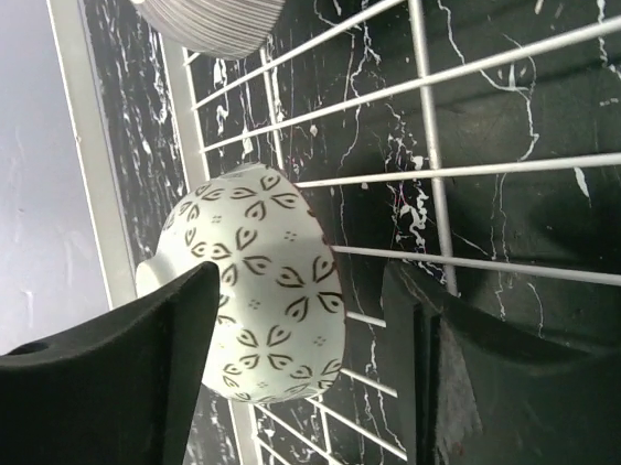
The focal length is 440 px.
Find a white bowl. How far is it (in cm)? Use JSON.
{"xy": [276, 349], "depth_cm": 15.9}
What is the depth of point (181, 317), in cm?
11.1
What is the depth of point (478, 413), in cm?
7.1
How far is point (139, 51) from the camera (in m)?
0.457
